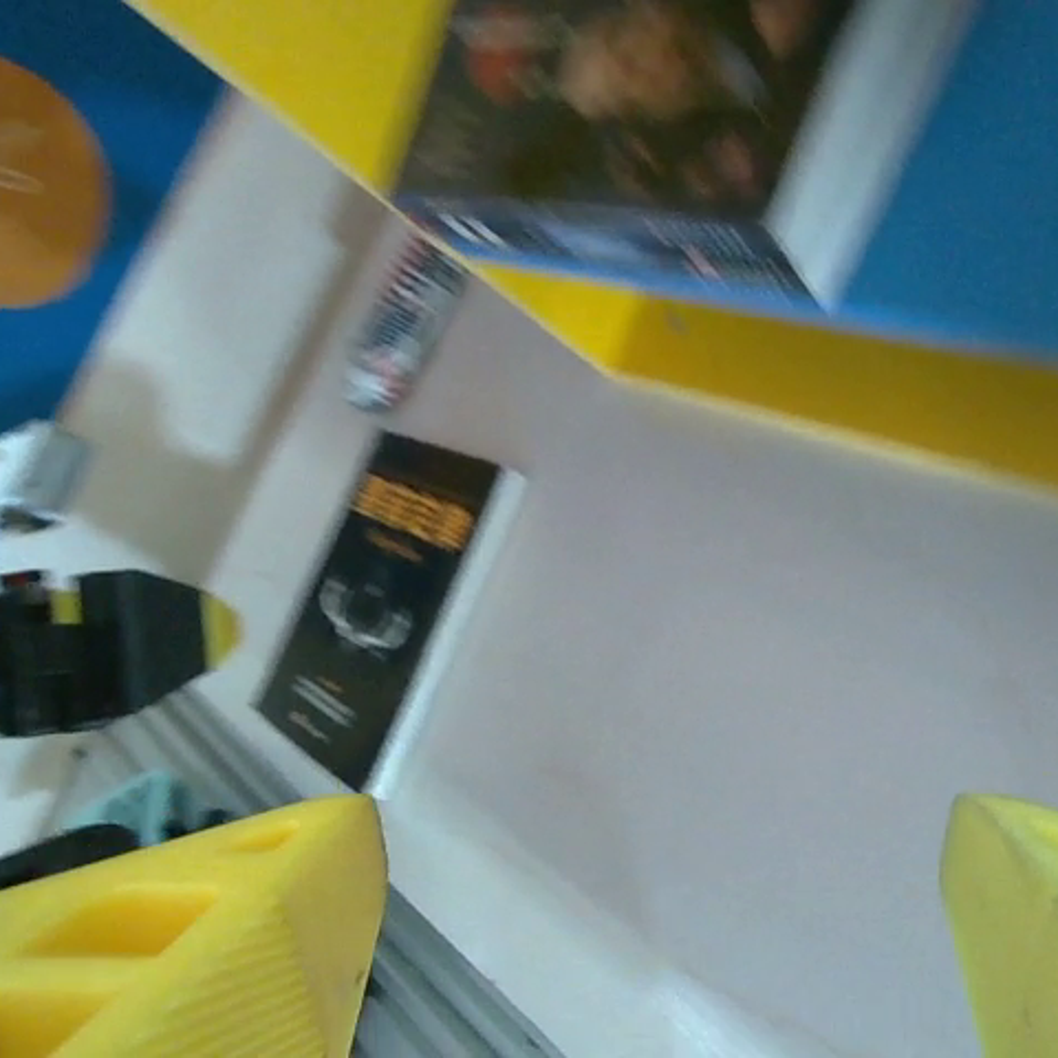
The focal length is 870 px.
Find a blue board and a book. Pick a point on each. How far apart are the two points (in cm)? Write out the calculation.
Blue board: pixel (137, 89), depth ≈ 61.7 cm
Book: pixel (393, 594), depth ≈ 54.0 cm
Offset in the image plane ≈ 41.4 cm
Depth offset = 61.7 − 54.0 = 7.7 cm
Distance = √(offset in the image plane² + depth offset²) = √(41.4² + 7.7²) = 42.1 cm
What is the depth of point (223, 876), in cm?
7.2
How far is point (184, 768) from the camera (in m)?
0.627
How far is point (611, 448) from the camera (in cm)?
49.7
